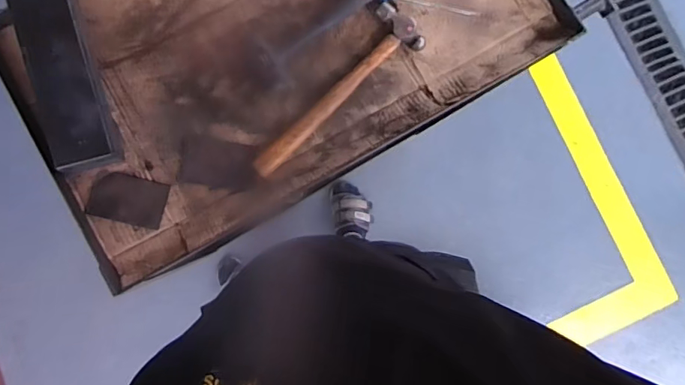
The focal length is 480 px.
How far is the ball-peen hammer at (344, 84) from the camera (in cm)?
74.6
